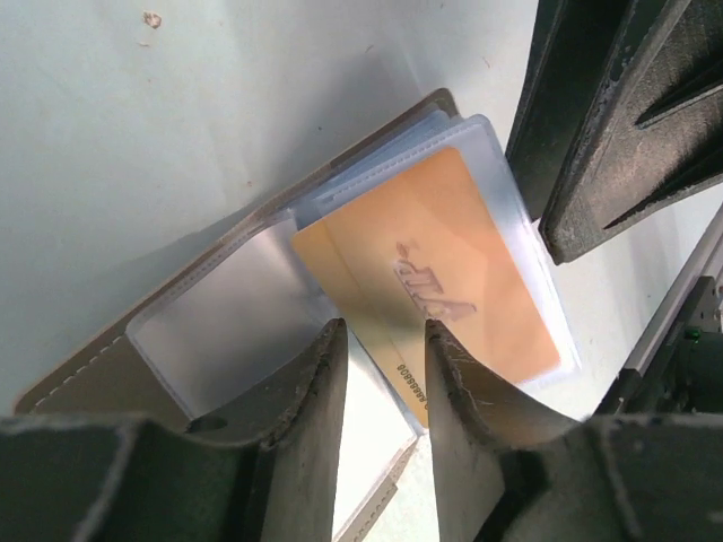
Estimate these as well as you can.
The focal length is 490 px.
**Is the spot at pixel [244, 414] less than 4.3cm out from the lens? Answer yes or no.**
No.

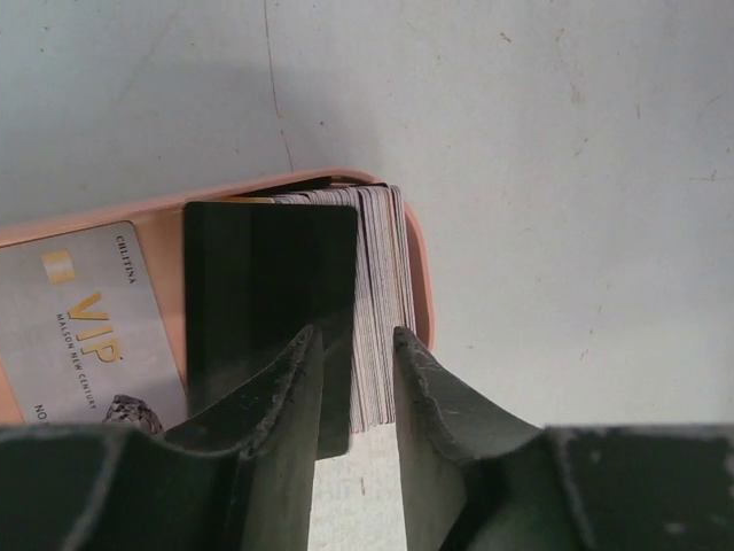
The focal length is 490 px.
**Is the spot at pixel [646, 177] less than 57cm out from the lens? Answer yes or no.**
Yes.

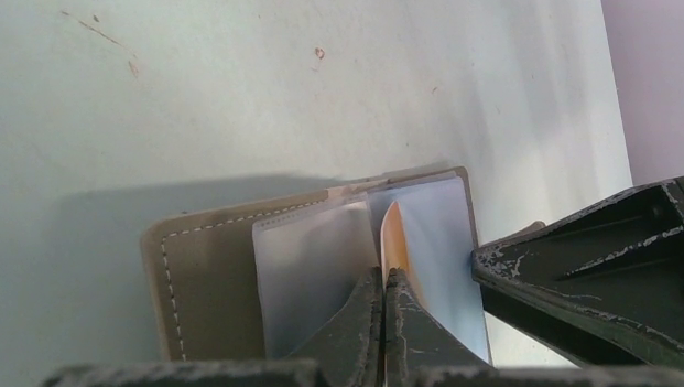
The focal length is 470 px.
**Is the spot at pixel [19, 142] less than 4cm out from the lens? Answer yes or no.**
No.

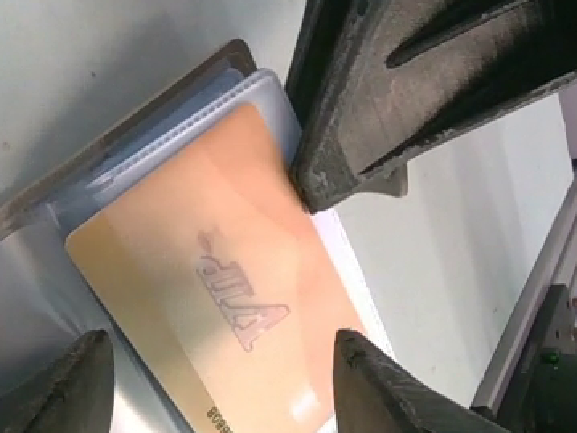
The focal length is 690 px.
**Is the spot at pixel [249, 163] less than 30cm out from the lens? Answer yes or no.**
Yes.

